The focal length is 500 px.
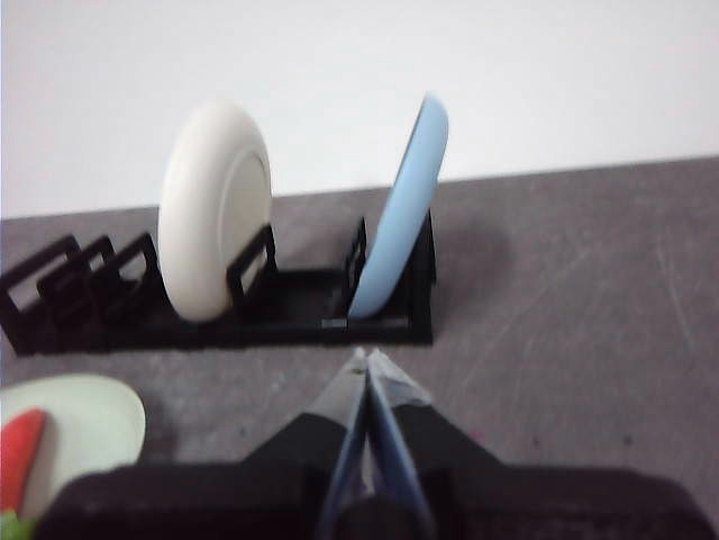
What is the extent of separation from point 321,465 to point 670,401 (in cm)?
33.3

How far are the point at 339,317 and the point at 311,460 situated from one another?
0.36m

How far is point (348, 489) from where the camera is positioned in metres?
0.09

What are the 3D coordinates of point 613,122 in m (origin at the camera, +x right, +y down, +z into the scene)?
(0.339, -0.202, 0.704)

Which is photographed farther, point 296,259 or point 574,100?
point 574,100

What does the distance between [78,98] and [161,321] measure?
19.57 inches

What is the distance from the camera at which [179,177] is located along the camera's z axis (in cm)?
35.7

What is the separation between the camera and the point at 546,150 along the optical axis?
0.73 metres

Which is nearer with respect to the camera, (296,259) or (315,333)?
(315,333)

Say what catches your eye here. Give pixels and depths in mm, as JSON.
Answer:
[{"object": "blue plate", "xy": [403, 209], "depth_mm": 339}, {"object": "carrot", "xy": [19, 448], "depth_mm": 345}, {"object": "cream-white plate", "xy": [214, 225], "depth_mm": 388}, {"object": "rack", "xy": [281, 304], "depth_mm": 506}]

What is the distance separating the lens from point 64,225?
0.84 metres

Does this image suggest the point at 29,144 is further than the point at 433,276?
Yes

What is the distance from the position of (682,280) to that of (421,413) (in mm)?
445

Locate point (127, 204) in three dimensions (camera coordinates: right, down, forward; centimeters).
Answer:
(-41.0, -10.9, 86.6)

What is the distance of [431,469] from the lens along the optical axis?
7.3cm

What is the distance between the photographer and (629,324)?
1.344 feet

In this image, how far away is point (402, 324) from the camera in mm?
422

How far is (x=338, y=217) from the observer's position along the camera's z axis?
2.329ft
